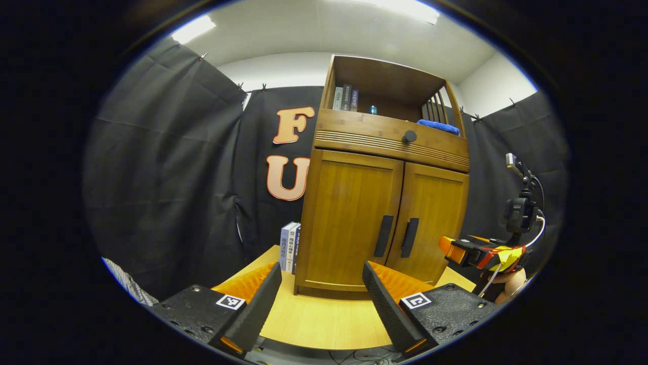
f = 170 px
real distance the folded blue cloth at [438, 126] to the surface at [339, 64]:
22.4 inches
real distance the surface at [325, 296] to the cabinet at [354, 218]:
16.4 inches
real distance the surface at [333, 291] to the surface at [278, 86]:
64.3 inches
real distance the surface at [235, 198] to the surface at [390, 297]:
47.8 inches
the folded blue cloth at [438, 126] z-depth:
18.1 inches
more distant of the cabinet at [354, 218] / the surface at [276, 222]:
the surface at [276, 222]
